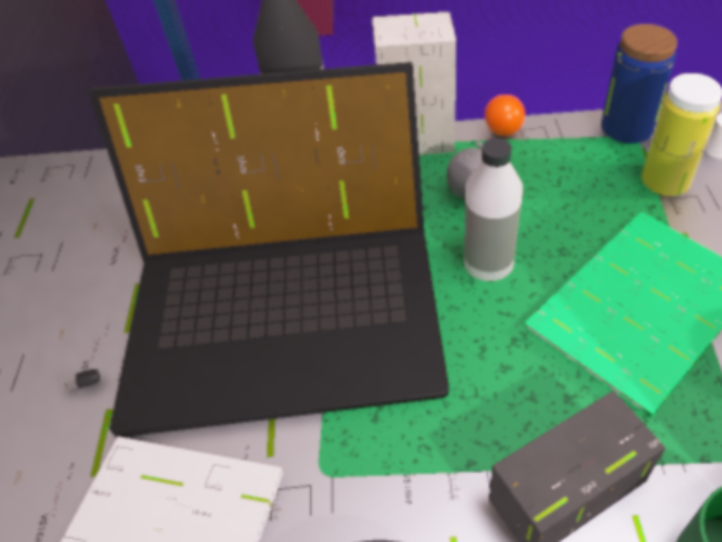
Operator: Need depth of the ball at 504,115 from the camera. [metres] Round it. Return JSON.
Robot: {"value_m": 0.89}
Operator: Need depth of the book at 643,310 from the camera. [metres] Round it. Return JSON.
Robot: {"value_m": 0.71}
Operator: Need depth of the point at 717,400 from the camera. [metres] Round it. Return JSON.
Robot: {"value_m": 0.64}
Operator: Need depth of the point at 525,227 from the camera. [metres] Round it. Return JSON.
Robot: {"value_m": 0.82}
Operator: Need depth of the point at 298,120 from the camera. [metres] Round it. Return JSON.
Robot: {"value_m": 0.74}
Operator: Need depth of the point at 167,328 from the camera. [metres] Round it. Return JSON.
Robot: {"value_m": 0.75}
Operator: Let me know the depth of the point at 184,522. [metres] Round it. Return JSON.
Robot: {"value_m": 0.62}
